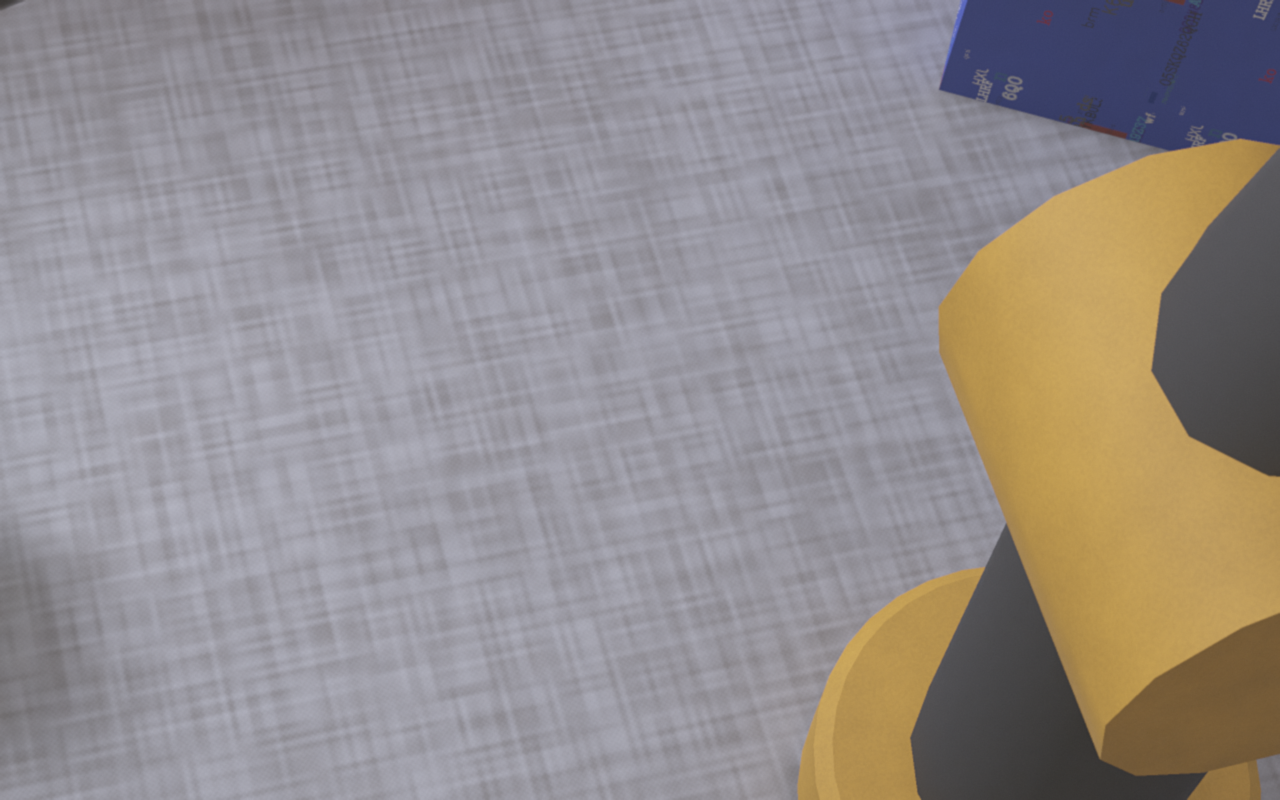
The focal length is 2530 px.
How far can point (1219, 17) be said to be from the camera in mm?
712

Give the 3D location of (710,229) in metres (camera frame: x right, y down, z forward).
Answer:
(0.020, -0.049, 0.735)

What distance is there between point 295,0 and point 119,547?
0.19m

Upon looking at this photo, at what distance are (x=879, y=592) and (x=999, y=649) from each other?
0.467ft

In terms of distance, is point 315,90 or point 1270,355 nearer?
point 1270,355

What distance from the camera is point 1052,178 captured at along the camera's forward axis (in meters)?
0.76

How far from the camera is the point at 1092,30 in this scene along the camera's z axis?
0.73 metres

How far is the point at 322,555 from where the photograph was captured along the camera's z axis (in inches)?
26.39

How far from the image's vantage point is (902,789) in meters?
0.61

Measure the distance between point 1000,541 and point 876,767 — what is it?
0.313 ft

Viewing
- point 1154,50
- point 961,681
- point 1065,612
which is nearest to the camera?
point 1065,612

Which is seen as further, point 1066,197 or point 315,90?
point 315,90

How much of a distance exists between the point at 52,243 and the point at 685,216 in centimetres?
18.0

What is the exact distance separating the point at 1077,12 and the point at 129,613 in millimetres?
314

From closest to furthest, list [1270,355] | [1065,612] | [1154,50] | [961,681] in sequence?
[1270,355]
[1065,612]
[961,681]
[1154,50]

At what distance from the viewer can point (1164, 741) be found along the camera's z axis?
0.48 m

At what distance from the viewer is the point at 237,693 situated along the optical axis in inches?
25.51

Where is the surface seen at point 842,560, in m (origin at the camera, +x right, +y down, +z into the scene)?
(0.055, 0.043, 0.684)

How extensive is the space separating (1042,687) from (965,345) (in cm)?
8.0

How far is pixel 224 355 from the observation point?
0.70 m

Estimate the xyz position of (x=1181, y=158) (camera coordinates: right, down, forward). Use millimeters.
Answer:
(102, -45, 476)

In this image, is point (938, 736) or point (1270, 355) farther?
point (938, 736)

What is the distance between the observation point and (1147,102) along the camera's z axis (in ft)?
2.46
